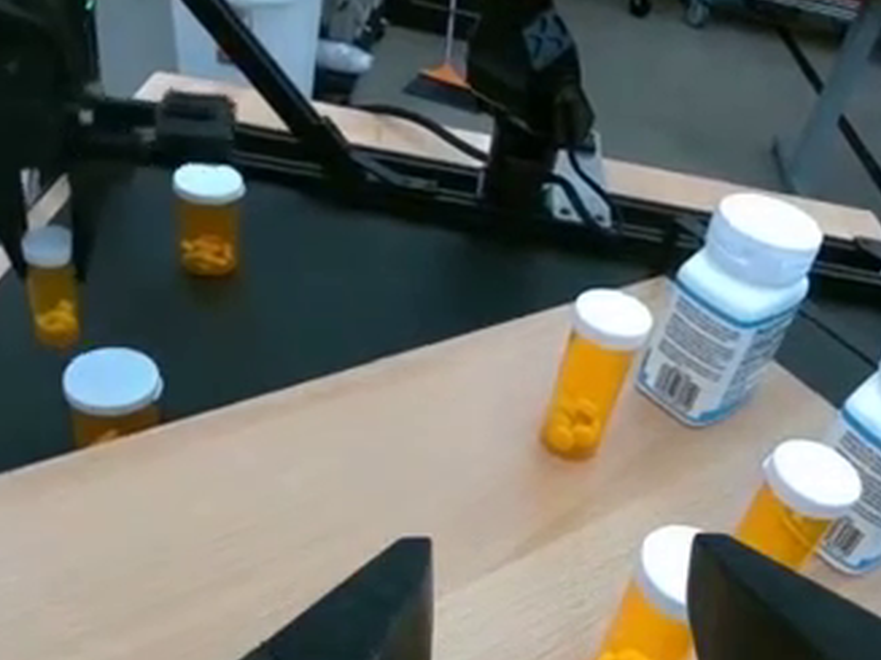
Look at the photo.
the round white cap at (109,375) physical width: 4.5 cm
